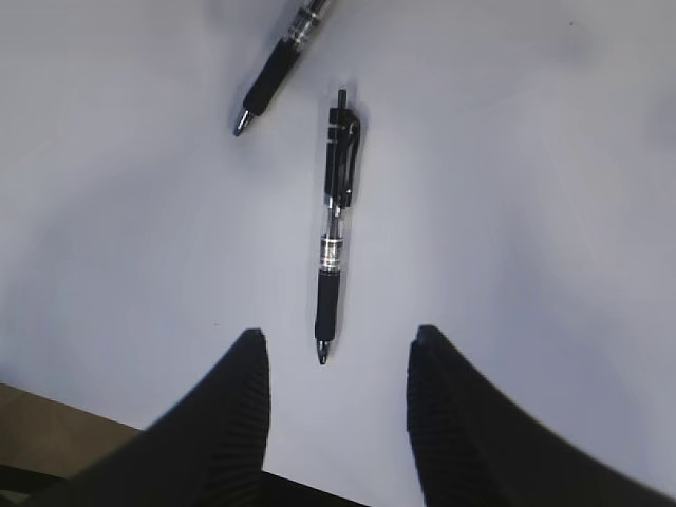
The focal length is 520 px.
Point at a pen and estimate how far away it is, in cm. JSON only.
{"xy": [343, 121], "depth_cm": 25.3}
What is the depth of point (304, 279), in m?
0.29
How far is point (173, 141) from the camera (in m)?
0.29
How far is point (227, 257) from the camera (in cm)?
29.8
